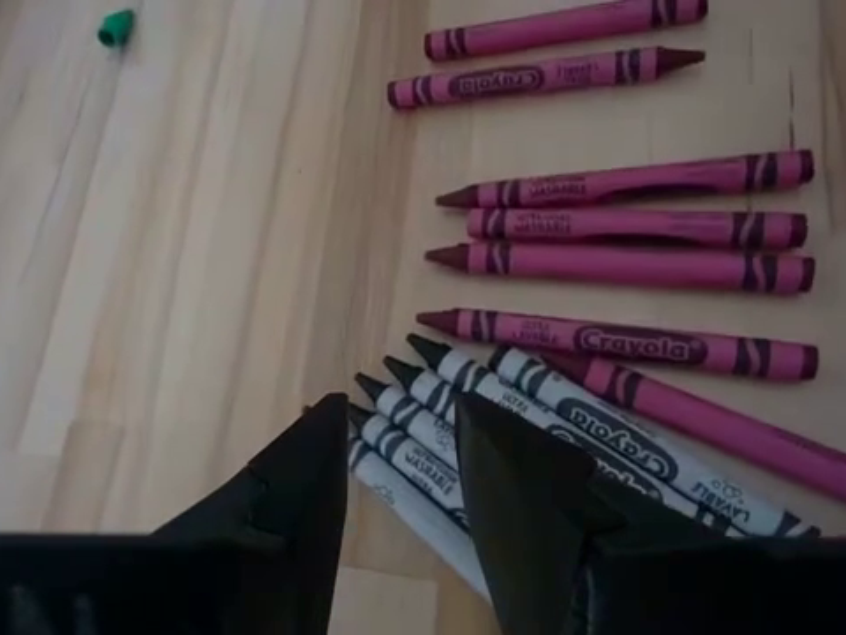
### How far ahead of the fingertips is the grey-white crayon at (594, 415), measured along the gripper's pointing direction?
about 22 mm

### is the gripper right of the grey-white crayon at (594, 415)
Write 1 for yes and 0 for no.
0

